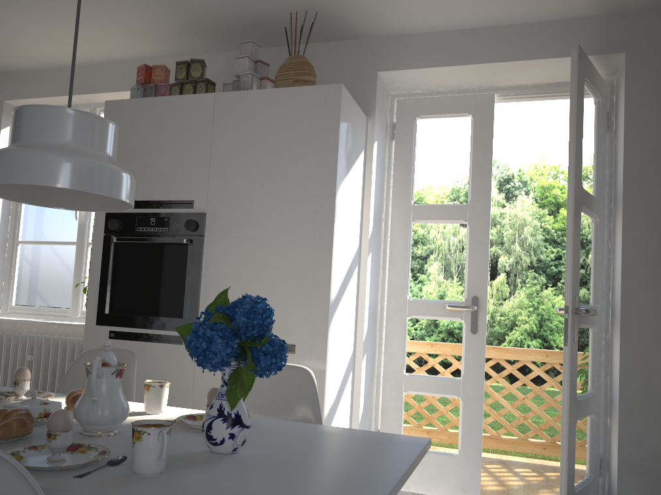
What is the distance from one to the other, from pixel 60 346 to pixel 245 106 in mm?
1923

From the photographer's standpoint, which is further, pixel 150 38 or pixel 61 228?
pixel 61 228

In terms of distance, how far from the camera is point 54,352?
3.60 metres

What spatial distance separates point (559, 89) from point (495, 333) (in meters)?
9.04

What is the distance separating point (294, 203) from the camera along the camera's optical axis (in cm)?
282

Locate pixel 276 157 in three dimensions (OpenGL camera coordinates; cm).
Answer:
(-27, 45, -288)

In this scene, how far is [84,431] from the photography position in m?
1.39

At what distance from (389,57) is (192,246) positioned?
153 cm

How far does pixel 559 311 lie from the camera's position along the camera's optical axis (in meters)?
2.71

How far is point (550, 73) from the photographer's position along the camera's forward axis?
3215 millimetres

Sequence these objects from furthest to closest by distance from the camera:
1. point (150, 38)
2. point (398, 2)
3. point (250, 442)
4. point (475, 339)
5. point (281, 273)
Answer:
point (150, 38) > point (475, 339) > point (398, 2) > point (281, 273) > point (250, 442)

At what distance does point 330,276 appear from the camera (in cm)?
272

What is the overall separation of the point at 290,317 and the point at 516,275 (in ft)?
32.3

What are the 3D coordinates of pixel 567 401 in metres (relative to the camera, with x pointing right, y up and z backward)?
(1.07, -0.70, -2.59)

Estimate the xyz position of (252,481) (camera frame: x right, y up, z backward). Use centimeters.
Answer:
(-15, -44, -108)

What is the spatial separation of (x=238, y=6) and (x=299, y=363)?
1.89 meters

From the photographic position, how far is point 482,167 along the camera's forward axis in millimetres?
3388

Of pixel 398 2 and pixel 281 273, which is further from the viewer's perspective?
pixel 398 2

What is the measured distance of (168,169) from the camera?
307cm

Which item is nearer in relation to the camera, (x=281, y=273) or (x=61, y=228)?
(x=281, y=273)

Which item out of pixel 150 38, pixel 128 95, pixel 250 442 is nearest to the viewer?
pixel 250 442

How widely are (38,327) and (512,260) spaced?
977cm

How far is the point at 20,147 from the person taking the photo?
140 cm
